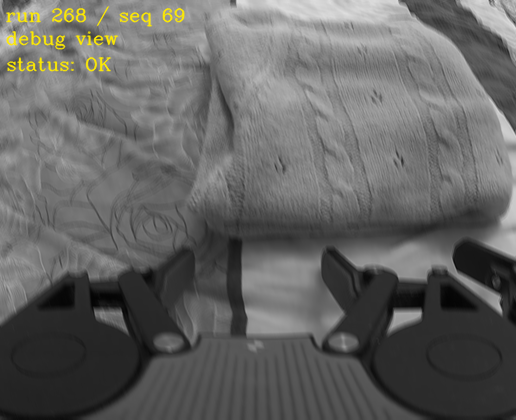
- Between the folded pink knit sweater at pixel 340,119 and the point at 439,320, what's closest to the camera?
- The point at 439,320.
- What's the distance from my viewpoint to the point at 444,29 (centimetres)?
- About 32.6cm.
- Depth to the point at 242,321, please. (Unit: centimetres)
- About 15.4cm.
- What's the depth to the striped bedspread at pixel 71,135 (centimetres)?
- About 21.0cm.
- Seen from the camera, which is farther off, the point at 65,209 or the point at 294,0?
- The point at 294,0.
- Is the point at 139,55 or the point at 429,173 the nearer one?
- The point at 429,173.
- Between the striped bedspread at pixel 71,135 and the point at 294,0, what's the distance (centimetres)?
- About 35.0cm.
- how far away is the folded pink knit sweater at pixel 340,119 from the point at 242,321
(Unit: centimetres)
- About 13.1cm.
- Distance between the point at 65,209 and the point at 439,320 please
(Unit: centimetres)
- About 21.8cm.
